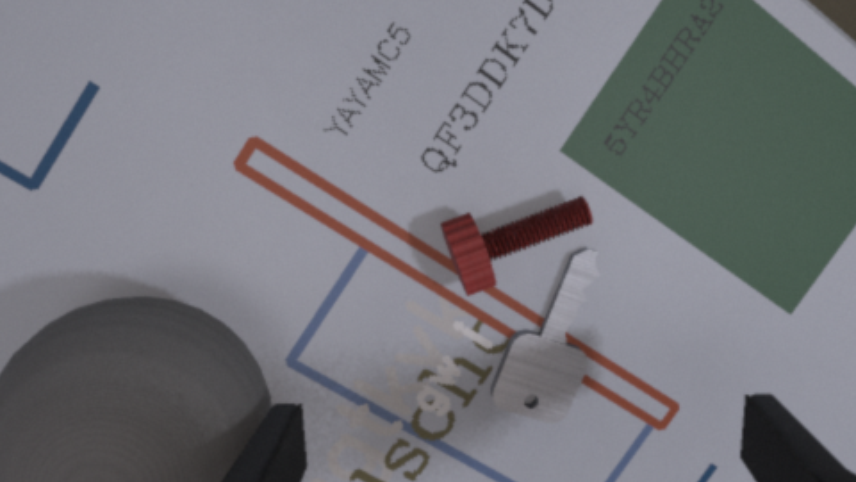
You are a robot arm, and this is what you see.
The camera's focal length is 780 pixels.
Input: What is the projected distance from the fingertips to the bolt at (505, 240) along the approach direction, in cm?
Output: around 3.4 cm
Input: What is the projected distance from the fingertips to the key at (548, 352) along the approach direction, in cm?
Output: around 4.3 cm
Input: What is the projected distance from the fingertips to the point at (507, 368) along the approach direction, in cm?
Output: around 4.1 cm
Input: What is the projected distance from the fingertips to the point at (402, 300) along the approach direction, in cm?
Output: around 4.2 cm
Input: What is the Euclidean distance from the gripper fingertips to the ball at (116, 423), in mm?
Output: around 79 mm
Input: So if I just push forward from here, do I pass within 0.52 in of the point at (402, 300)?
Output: no
